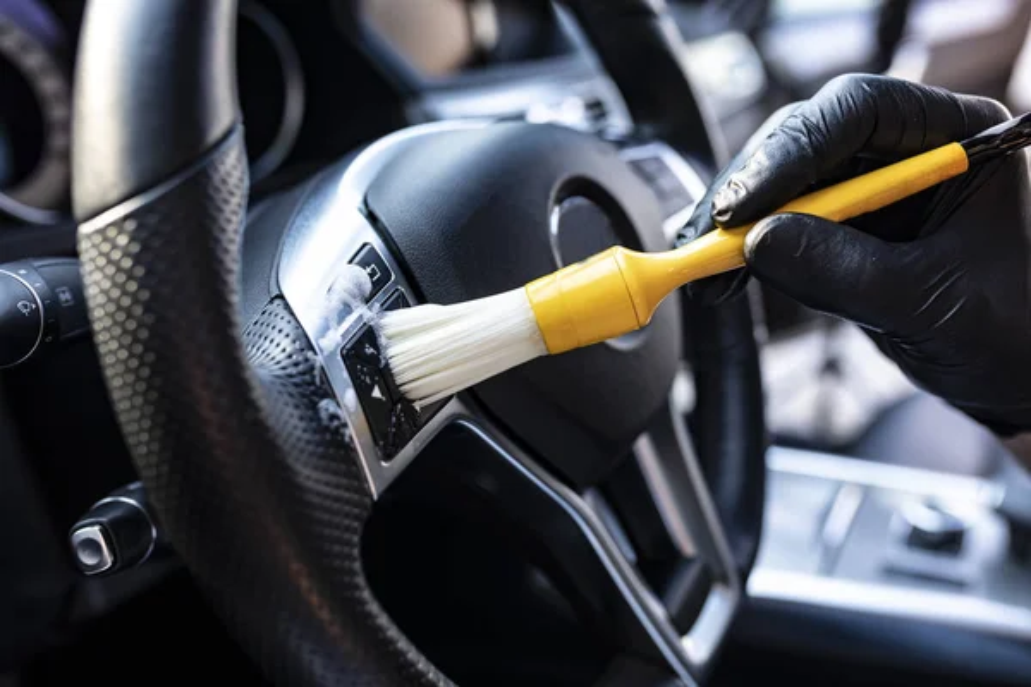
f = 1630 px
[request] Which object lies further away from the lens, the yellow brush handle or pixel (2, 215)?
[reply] Pixel (2, 215).
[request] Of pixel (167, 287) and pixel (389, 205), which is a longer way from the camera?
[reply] Pixel (389, 205).
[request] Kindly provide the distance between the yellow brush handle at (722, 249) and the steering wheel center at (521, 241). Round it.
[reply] ~11 cm.
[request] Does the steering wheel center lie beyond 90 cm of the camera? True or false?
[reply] False.
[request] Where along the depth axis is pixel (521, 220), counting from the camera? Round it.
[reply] ~64 cm.
